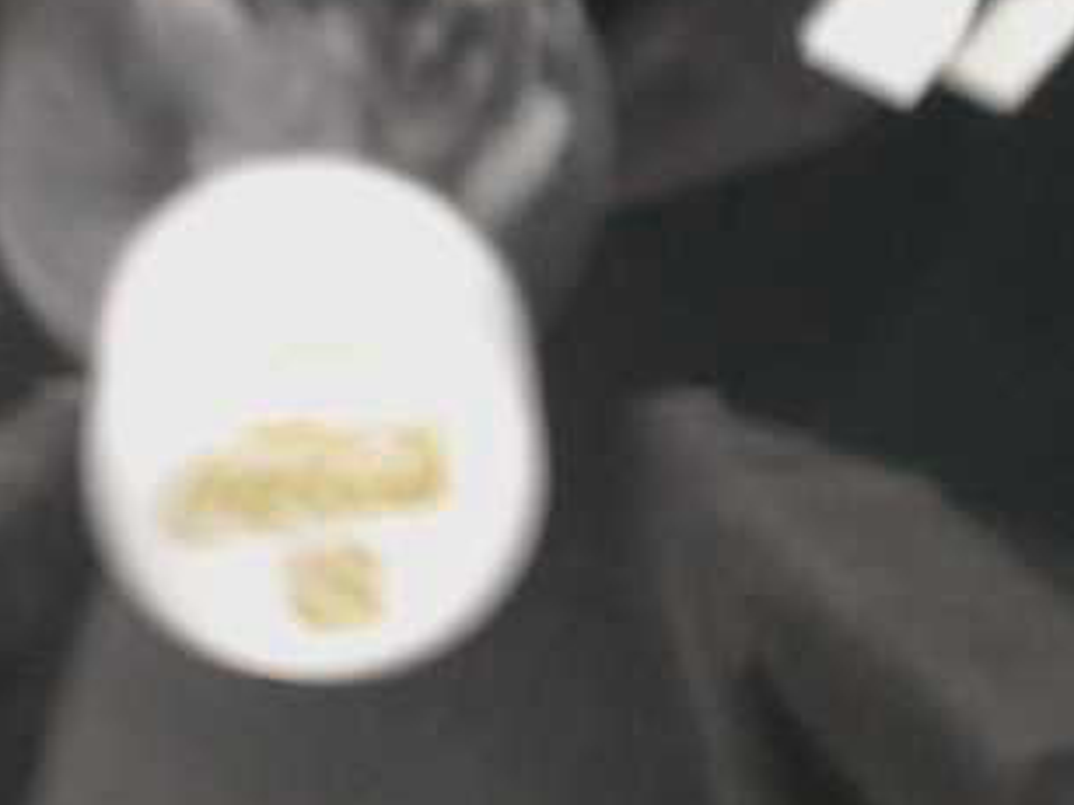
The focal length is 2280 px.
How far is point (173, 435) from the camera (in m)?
0.16
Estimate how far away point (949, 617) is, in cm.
10.4
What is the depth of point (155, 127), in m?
0.21
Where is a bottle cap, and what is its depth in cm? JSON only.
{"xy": [313, 414], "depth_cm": 15.6}
